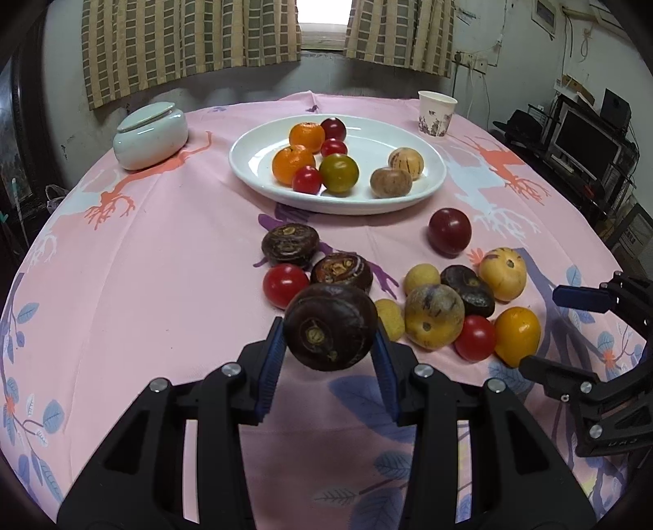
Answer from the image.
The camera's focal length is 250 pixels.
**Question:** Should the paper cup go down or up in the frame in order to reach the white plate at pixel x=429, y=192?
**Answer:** Down

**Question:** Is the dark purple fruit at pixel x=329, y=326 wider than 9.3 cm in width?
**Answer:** No

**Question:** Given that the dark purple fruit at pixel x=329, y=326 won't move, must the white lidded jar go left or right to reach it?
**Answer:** Right

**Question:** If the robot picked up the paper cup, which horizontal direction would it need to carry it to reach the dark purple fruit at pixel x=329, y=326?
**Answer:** Left

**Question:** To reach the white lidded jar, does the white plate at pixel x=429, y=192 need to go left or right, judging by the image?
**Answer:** Left

